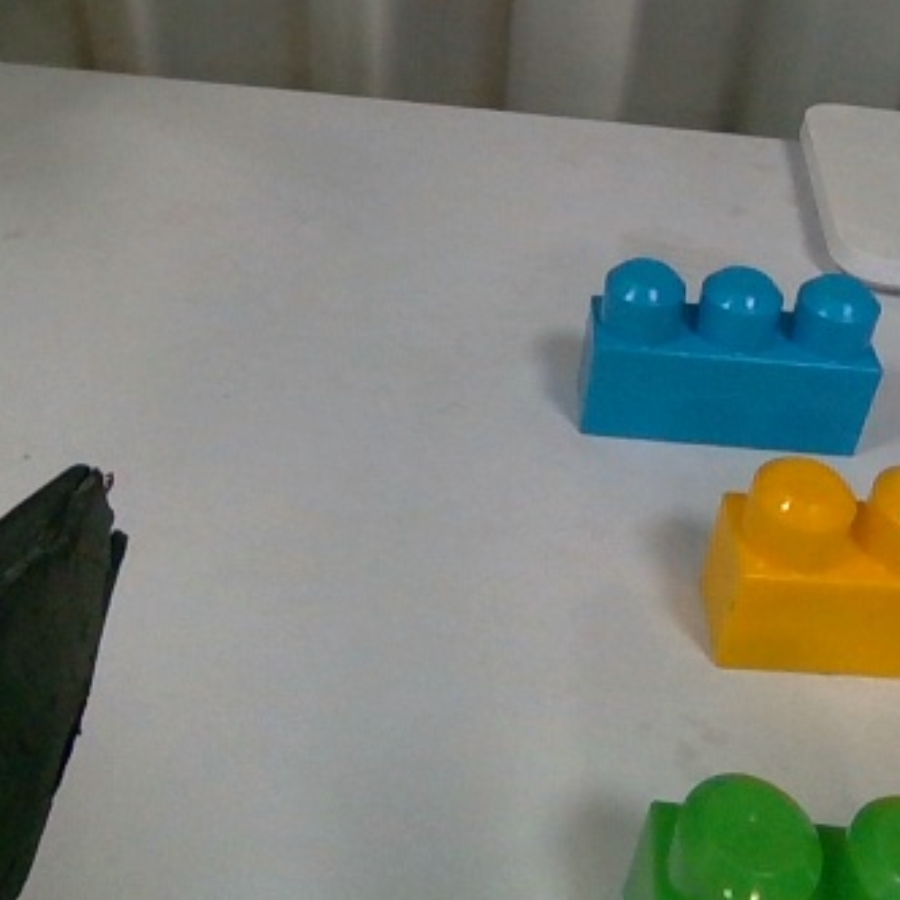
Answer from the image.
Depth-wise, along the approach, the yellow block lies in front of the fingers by 5.2 inches.
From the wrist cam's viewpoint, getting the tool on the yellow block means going down.
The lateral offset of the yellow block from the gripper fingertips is 3.7 inches to the right.
